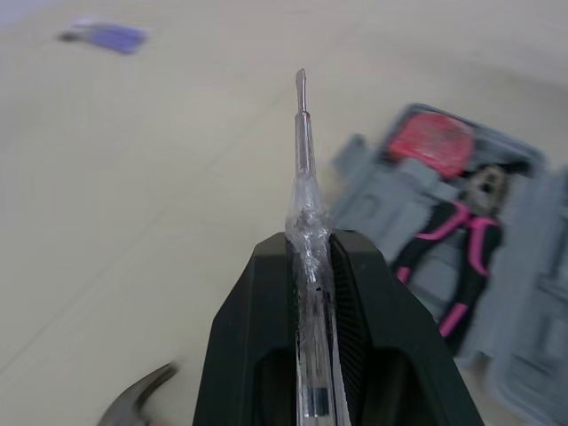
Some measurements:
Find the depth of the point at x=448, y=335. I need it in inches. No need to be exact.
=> 8 in
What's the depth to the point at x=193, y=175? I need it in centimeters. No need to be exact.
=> 31 cm
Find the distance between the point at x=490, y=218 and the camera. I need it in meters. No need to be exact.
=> 0.25 m
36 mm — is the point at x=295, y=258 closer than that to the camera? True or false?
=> false
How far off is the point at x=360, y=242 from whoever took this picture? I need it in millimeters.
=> 84 mm
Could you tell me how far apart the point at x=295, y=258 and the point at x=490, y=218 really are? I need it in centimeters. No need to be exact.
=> 22 cm
